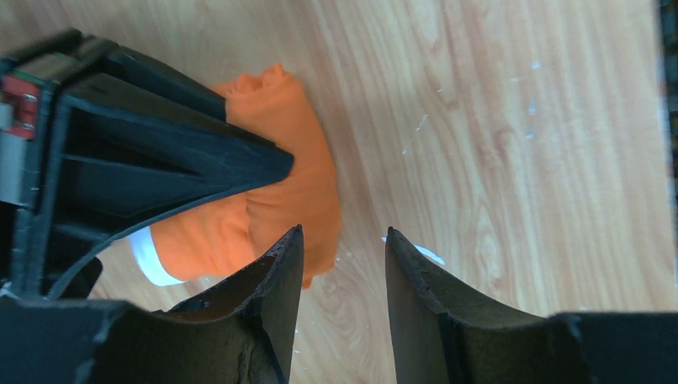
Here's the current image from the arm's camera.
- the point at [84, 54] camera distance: 13.8cm
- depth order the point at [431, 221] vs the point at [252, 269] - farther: The point at [431, 221]
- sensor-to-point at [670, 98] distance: 13.2cm
